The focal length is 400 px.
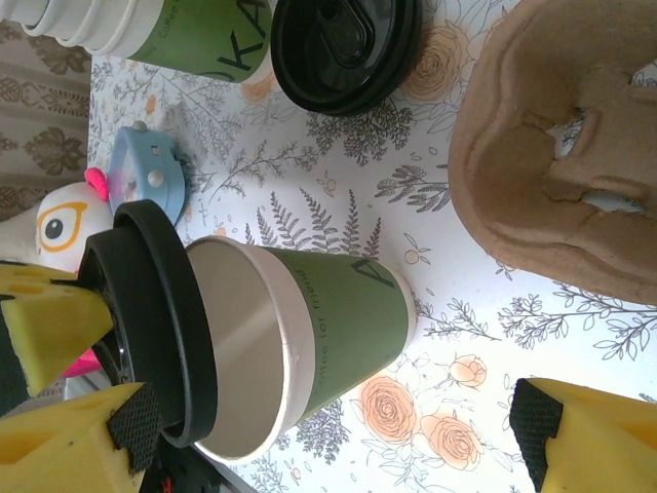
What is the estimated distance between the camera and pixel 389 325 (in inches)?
7.50

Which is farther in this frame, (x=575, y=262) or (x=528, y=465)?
(x=575, y=262)

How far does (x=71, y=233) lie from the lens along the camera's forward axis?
1.243 ft

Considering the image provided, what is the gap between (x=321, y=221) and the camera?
0.27m

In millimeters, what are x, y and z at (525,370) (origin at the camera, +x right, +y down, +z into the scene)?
(90, 58, 185)

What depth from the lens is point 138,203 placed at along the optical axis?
0.14 meters

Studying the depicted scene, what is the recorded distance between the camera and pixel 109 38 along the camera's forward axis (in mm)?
214

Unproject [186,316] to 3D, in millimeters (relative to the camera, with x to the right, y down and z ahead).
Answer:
(-42, 21, 116)

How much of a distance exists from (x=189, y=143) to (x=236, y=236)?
0.372ft

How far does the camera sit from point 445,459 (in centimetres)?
21.1

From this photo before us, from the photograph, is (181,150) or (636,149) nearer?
(636,149)

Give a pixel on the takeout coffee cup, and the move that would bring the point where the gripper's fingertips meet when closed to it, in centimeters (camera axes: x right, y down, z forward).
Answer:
(350, 317), offset (0.7, -0.7, 6.9)

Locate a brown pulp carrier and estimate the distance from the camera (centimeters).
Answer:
(565, 154), 17.3 centimeters

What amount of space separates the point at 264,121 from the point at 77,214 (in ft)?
0.72

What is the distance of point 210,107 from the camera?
1.141 feet

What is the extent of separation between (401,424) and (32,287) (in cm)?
19.2

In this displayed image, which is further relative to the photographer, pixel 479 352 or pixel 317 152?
pixel 317 152

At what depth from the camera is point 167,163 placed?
0.35 meters

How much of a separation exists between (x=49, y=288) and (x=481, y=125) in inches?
6.84
